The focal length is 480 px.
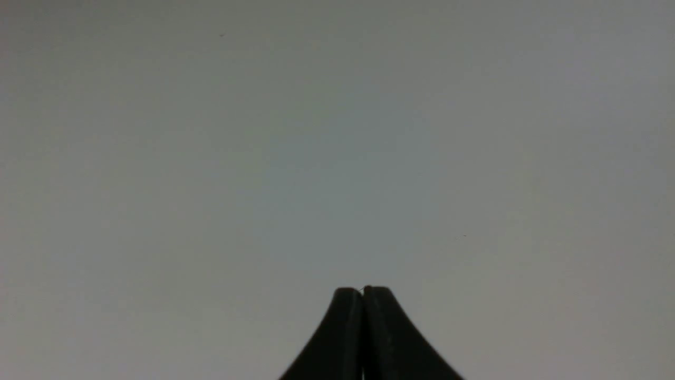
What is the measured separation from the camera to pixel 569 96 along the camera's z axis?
34.9 cm

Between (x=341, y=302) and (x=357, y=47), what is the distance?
294 mm

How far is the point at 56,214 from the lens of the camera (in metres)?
0.350

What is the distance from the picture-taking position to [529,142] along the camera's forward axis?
1.129ft

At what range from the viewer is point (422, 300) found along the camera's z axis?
0.328 m

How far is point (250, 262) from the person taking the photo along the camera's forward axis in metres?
0.338

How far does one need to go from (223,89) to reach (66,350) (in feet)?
0.705

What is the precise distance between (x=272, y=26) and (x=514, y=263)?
0.251 m

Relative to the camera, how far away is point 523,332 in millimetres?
323

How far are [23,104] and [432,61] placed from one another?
313 mm

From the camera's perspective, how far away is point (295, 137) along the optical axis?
352 mm

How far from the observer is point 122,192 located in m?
0.351

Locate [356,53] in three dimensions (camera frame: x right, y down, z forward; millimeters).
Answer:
(7, -110, 363)

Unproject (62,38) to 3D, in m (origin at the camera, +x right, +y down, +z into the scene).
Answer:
(-0.224, -0.125, 0.376)

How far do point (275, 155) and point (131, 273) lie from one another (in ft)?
0.430

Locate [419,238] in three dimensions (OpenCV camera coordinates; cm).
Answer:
(5.0, 2.8, 33.5)

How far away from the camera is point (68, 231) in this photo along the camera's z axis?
1.139ft

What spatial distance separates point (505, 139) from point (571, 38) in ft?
0.307
